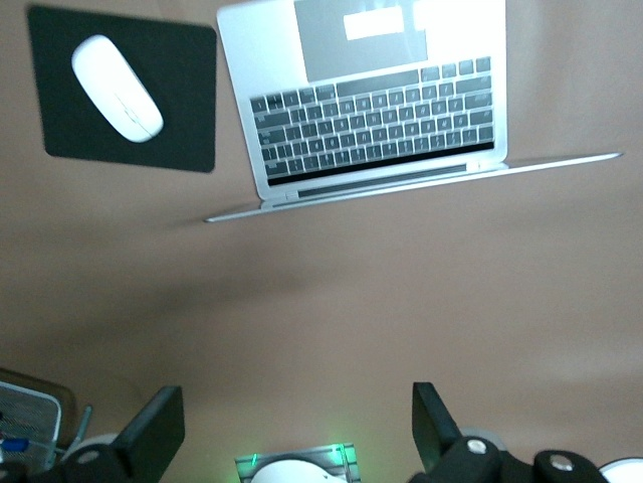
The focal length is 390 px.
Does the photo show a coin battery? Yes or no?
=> No.
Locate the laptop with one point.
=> x=372, y=111
